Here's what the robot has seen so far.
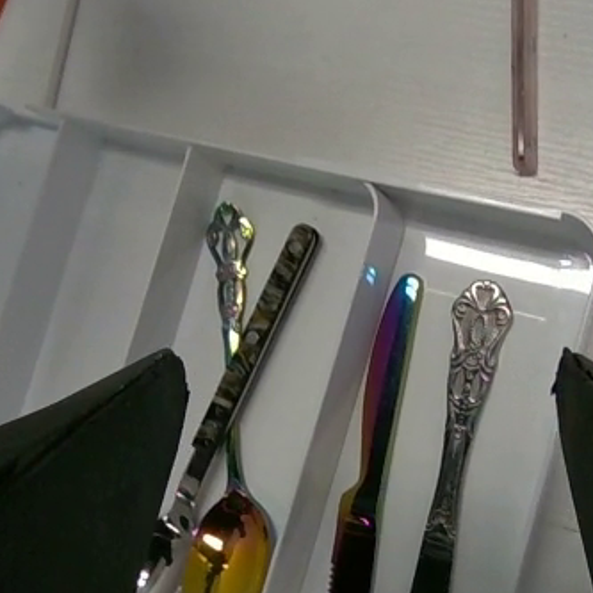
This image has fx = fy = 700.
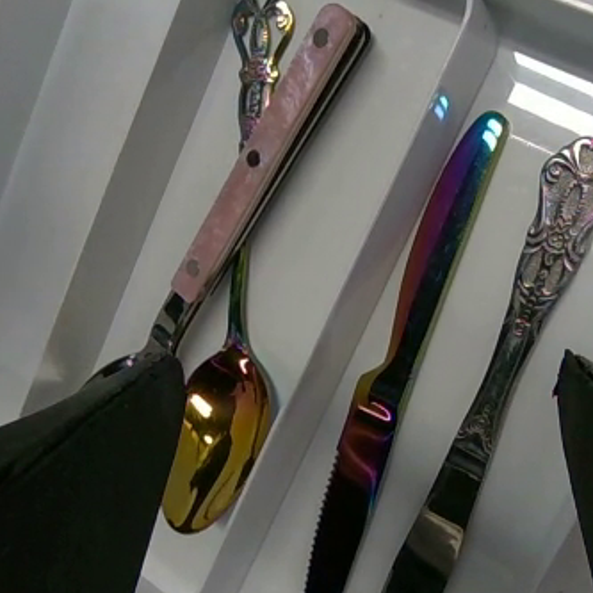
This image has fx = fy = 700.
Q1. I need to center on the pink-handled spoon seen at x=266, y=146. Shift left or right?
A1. Left.

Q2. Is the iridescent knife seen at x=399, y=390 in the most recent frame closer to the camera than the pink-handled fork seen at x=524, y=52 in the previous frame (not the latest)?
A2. Yep.

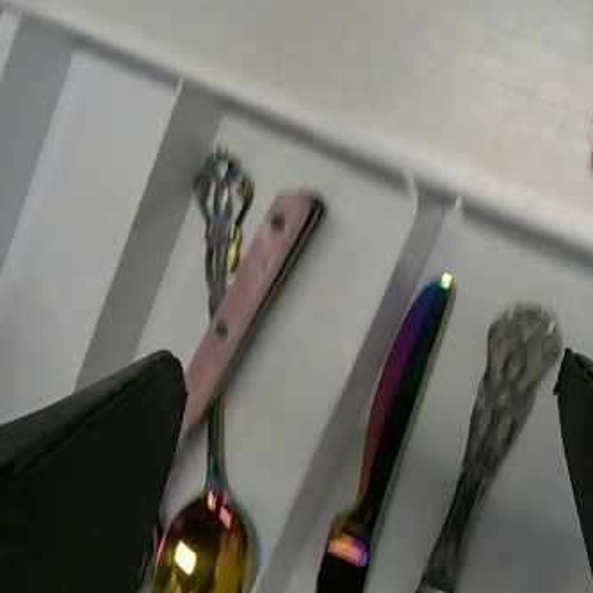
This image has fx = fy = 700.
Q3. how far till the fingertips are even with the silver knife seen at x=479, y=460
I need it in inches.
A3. About 1.3 inches.

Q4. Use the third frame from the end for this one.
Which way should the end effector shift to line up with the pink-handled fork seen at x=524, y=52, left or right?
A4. Right.

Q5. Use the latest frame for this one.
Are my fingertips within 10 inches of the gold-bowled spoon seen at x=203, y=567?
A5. Yep.

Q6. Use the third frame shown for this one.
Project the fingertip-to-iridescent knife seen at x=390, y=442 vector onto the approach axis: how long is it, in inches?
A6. About 1.7 inches.

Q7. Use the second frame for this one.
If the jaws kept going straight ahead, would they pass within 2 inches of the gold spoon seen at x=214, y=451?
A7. Nope.

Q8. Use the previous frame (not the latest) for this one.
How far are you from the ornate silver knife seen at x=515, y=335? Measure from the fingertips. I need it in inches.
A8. About 3.8 inches.

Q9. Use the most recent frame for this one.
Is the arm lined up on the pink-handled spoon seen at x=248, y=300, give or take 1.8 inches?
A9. Nope.

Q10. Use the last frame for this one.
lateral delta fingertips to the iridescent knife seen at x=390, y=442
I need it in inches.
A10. Right 0.1 inches.

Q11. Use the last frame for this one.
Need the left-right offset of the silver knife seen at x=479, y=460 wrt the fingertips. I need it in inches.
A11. Right 1.4 inches.

